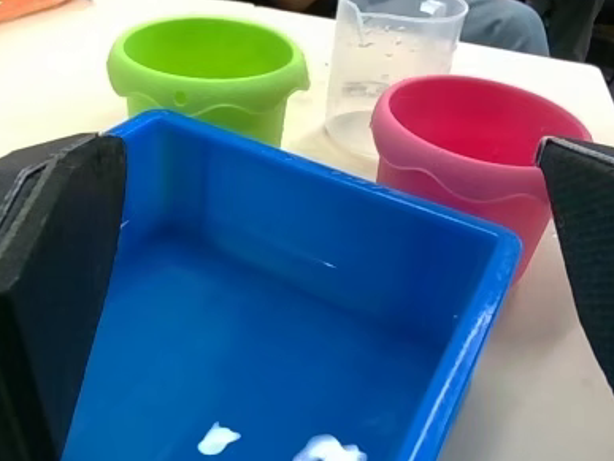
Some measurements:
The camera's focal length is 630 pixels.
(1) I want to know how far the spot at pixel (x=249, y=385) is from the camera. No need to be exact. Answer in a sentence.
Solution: The estimated depth of the spot at pixel (x=249, y=385) from the camera is 27 cm.
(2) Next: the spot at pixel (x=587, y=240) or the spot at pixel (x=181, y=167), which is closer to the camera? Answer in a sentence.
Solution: Comparing the spot at pixel (x=587, y=240) with the spot at pixel (x=181, y=167), the nearer to the camera is the spot at pixel (x=587, y=240).
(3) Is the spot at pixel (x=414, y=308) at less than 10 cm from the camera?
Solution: No
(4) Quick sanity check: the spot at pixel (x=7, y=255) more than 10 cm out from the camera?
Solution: No
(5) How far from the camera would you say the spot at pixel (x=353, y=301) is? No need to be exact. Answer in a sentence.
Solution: In this image, the depth of the spot at pixel (x=353, y=301) is roughly 31 cm.
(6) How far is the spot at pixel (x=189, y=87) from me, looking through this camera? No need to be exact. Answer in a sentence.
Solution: The z-distance from the camera to the spot at pixel (x=189, y=87) is 34 cm.
